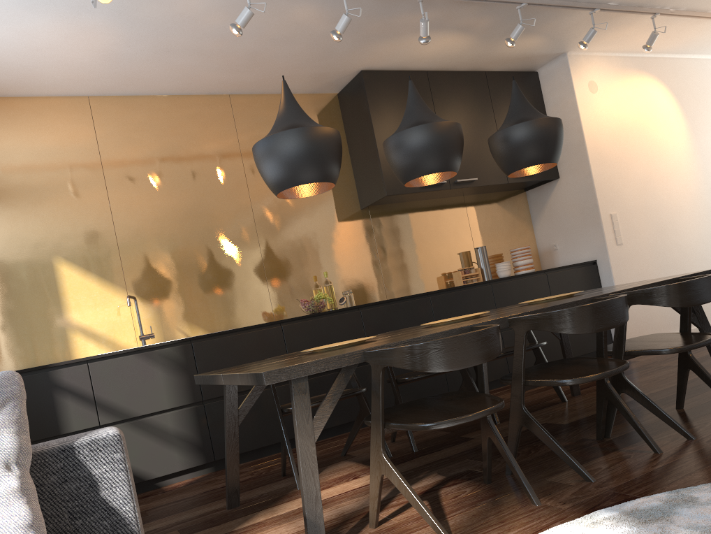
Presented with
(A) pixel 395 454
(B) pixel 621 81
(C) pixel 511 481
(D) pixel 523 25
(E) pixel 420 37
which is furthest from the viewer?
(B) pixel 621 81

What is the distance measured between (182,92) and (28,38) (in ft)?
4.32

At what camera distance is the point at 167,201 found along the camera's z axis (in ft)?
15.7

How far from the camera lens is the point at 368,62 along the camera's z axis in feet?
16.7

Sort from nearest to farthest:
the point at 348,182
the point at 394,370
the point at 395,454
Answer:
the point at 395,454, the point at 394,370, the point at 348,182

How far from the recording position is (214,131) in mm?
5035

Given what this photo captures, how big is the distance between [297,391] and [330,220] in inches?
131

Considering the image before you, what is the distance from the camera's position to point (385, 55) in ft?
16.5

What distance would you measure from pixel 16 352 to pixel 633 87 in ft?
19.2

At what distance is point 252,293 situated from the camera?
4950 mm

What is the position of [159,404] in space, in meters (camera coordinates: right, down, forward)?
(-1.23, 0.86, 3.82)

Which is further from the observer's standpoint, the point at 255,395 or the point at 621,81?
the point at 621,81

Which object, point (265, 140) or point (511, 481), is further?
point (265, 140)

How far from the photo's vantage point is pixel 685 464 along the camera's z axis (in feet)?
7.54

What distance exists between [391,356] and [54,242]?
10.6ft

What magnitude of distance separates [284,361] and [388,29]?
301cm

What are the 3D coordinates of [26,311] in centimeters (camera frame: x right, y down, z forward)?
(-225, 30, 421)

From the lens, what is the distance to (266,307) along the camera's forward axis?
16.3 ft

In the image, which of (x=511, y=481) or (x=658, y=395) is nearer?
(x=511, y=481)

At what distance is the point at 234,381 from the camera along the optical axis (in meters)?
2.36

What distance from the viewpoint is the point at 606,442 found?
2805 mm

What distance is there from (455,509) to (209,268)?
121 inches

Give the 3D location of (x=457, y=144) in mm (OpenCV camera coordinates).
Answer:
(501, -597, 3079)
